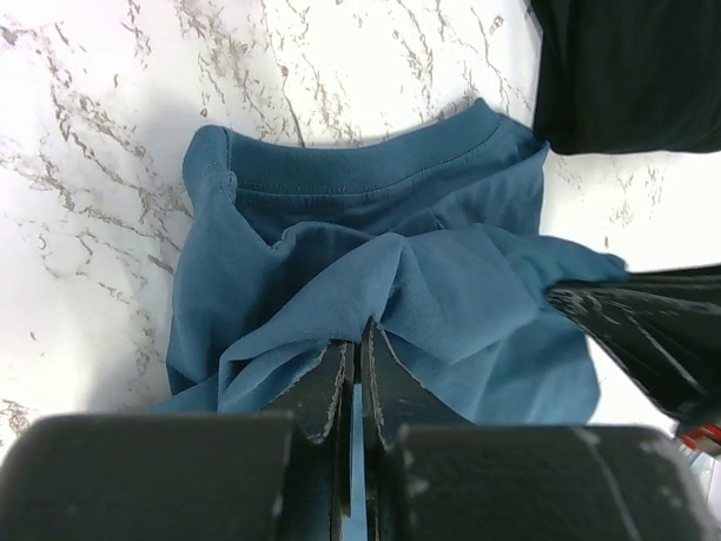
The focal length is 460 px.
Depth reading at the cloth located at (369, 262)? Answer in cm. Return JSON.
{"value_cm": 15.7}

What's the camera depth reading for pixel (564, 338)? Answer in cm. Return JSON.
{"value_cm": 25.9}

depth check: pixel (593, 146) vs pixel (186, 489), which is farther
Return JSON.
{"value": "pixel (593, 146)"}

Could you estimate how far pixel (616, 120) is from the camera? Answer in cm. Return JSON.
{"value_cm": 26.3}

Depth estimate for pixel (22, 264), please. Answer in cm. Return JSON.
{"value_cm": 15.2}

From this vantage point, how far off is pixel (608, 338)? Answer in cm. Return JSON.
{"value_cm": 23.3}

If I'm looking through this camera, how far away is pixel (12, 387)? Answer in cm. Return JSON.
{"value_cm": 16.0}

